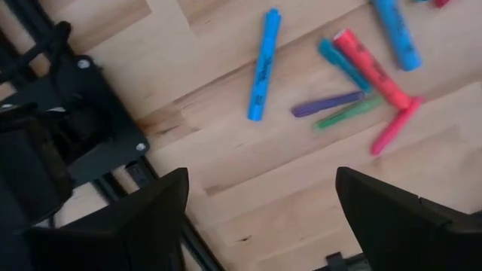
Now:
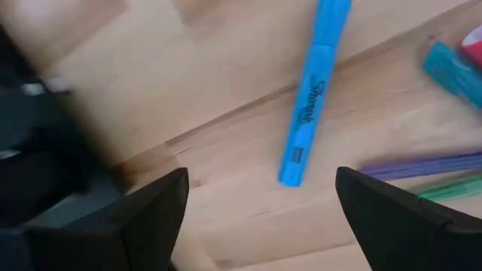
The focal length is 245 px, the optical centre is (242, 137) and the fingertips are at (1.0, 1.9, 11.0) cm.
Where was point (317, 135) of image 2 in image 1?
[269, 89]
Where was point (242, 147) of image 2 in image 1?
[225, 100]
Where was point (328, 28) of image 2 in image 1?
[272, 28]
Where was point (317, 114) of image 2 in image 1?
[268, 75]
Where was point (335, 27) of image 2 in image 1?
[274, 28]
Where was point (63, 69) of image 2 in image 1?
[99, 52]
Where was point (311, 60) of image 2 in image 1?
[264, 46]
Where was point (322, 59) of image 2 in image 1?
[269, 45]
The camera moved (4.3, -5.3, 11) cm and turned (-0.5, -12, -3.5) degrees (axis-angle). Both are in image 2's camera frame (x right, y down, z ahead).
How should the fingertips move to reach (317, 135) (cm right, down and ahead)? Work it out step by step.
Same point in image 1: (269, 89)
Lens distortion: small
Corrected for the turn = (269, 89) rotated by (0.5, 12, 3.5) degrees = (326, 88)
Shift in y = 88 - 135 = -47 px
Pixels from centre = 88 - 137 = -49 px
Depth = (focal length · move down - pixels from centre · move ahead) / shift = (245 · (-5.3) - (-49) · 11) / (-47) = (-1298.5 - (-539)) / (-47) = -759.5 / (-47) = 16.2 cm
Right of the camera = (x - centre x) · depth / focal length = (317 - 242) · 16.2 / 245 = 5.0 cm
Down from the camera = (y - centre y) · depth / focal length = (135 - 137) · 16.2 / 245 = -0.1 cm
From the fingertips = (right, down, depth) - fingertips = (5.0, -0.1, 16.2) - (1.0, 1.9, 11.0) = (4.0, -2.0, 5.2) cm
Between the fingers? no
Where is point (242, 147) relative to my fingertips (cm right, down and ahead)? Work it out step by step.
Same point in image 1: (225, 100)
Lens distortion: small
Corrected for the turn = (225, 100) rotated by (0.5, 12, 3.5) degrees = (279, 98)
Shift in y = 98 - 147 = -49 px
Pixels from centre = 98 - 137 = -39 px
Depth = (focal length · move down - pixels from centre · move ahead) / shift = (245 · (-5.3) - (-39) · 11) / (-49) = (-1298.5 - (-429)) / (-49) = -869.5 / (-49) = 17.7 cm
Right of the camera = (x - centre x) · depth / focal length = (242 - 242) · 17.7 / 245 = 0.0 cm
Down from the camera = (y - centre y) · depth / focal length = (147 - 137) · 17.7 / 245 = 0.7 cm
From the fingertips = (right, down, depth) - fingertips = (0.0, 0.7, 17.7) - (1.0, 1.9, 11.0) = (-1.0, -1.2, 6.7) cm
Between the fingers? no
